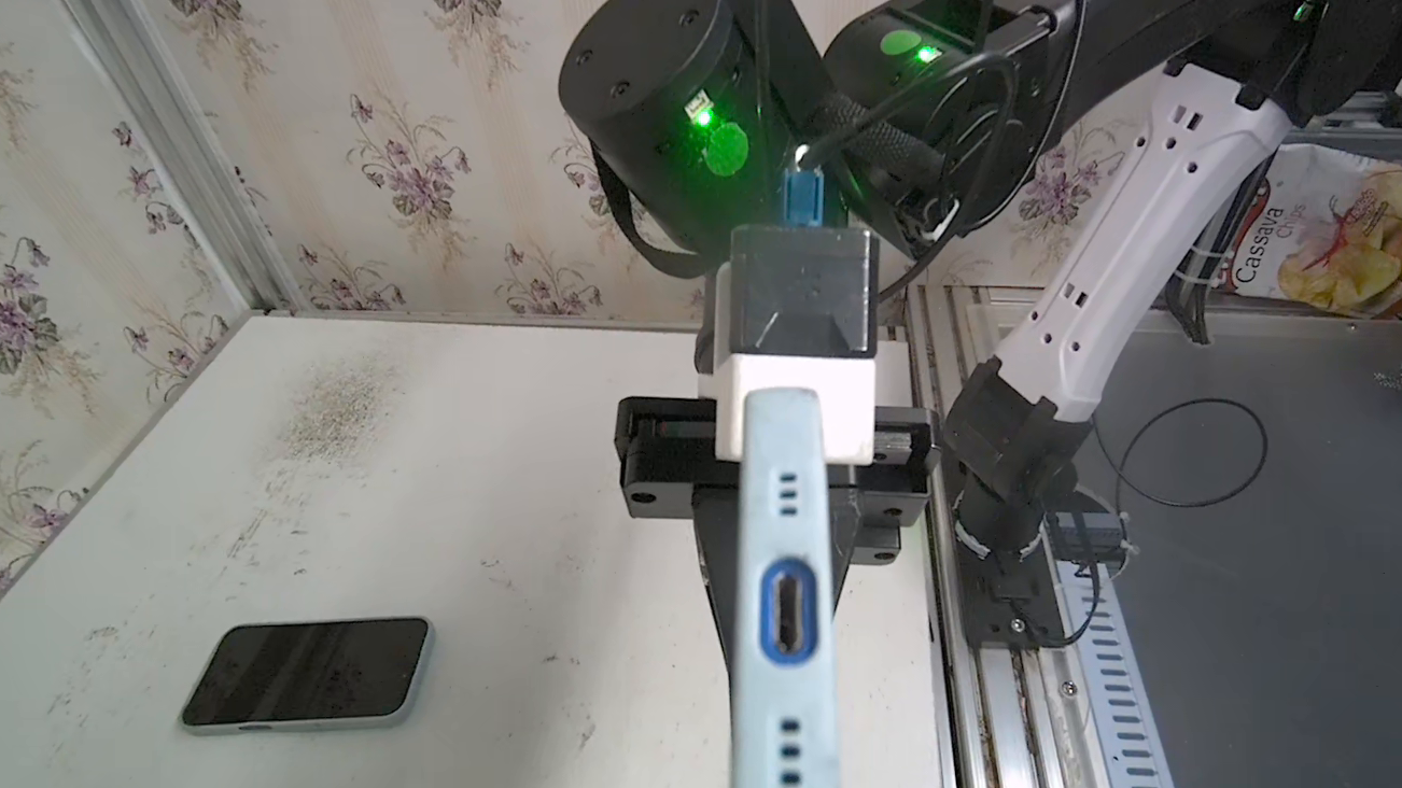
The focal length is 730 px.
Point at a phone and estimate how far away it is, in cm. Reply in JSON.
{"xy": [291, 674], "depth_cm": 49.7}
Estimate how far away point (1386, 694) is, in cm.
50.2
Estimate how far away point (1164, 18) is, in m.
0.29
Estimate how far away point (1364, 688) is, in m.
0.51
